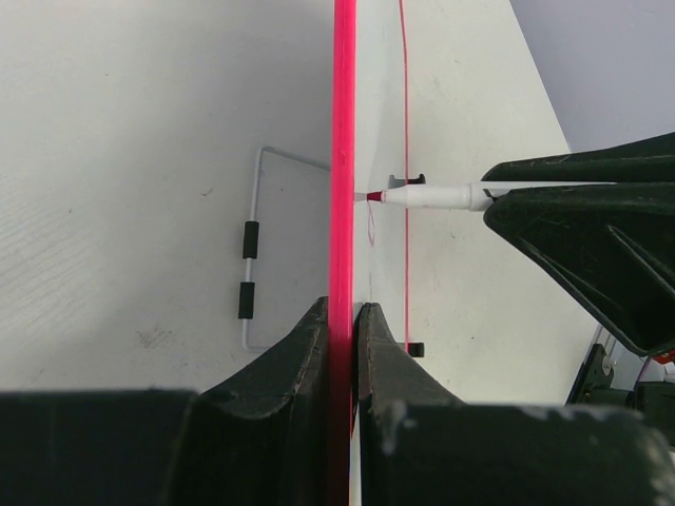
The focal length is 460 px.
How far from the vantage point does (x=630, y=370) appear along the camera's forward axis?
0.728 metres

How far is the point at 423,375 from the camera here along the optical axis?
0.278 feet

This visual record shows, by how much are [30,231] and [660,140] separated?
29.9 cm

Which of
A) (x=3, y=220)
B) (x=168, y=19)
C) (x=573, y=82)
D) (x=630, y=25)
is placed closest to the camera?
(x=3, y=220)

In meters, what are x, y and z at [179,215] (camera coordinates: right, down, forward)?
(-0.104, -0.025, 0.309)

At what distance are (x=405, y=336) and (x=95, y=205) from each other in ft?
0.897

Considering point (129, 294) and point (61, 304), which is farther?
point (129, 294)

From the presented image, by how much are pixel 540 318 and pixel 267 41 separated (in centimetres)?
46.6

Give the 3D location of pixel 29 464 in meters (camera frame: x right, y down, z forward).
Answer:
(-0.022, 0.015, 0.033)

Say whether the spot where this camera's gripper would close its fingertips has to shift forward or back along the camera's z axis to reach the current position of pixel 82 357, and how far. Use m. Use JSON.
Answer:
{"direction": "forward", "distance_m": 0.118}

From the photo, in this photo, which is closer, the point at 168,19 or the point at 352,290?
the point at 352,290

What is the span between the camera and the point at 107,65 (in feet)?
0.953

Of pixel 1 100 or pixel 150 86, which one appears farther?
pixel 150 86

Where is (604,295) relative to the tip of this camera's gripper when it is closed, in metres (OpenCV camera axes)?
(0.090, -0.004, 0.005)

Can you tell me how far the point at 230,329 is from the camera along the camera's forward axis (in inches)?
12.74

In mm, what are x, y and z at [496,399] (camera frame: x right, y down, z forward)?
(182, 167, 509)

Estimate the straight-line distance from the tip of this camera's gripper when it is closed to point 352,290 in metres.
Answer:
0.034

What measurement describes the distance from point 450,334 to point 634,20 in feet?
1.593

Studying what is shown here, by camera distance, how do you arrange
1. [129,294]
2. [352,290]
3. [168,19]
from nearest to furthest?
[352,290] < [129,294] < [168,19]

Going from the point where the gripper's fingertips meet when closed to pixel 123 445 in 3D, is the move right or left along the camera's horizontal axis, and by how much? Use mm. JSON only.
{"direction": "left", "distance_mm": 19}

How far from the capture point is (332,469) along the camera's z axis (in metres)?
0.105

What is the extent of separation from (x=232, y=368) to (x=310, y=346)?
9.32 inches

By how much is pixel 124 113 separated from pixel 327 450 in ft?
0.877

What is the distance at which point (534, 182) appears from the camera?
145 mm

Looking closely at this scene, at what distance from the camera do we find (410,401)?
0.073 metres

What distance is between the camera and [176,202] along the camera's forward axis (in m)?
0.309

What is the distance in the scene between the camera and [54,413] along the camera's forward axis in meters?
0.035
